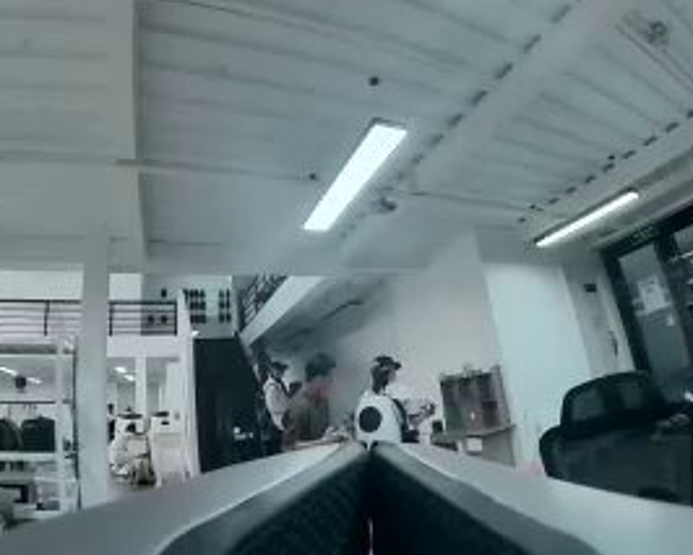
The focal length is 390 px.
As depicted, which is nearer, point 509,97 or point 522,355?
point 509,97

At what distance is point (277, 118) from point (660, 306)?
5087 mm

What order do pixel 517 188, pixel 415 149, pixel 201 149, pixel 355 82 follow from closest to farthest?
1. pixel 355 82
2. pixel 201 149
3. pixel 415 149
4. pixel 517 188

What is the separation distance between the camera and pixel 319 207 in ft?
8.28

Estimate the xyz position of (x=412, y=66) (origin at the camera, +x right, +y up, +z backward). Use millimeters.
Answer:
(363, 1165, -1979)

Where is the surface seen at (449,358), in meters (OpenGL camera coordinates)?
(1.127, -0.902, -4.242)

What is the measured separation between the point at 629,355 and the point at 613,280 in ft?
3.44

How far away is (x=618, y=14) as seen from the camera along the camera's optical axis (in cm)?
149.5

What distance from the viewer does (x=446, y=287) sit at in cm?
433.7

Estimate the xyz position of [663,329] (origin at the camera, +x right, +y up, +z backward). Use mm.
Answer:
(4048, -736, -4237)

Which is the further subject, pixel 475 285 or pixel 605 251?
pixel 605 251

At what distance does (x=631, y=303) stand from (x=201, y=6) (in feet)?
18.61

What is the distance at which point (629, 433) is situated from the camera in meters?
1.04

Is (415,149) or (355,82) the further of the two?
(415,149)

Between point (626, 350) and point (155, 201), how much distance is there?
5692 mm

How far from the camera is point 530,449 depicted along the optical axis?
345.0 cm

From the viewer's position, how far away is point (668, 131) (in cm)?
274.2

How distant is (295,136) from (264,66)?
0.64 metres

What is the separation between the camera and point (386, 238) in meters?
4.14

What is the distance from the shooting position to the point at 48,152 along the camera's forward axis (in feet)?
7.10

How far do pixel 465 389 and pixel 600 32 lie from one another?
3403 millimetres

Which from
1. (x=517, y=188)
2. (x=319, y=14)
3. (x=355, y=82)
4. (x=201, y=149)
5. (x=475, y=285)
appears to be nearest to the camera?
(x=319, y=14)

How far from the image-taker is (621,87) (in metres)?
2.21
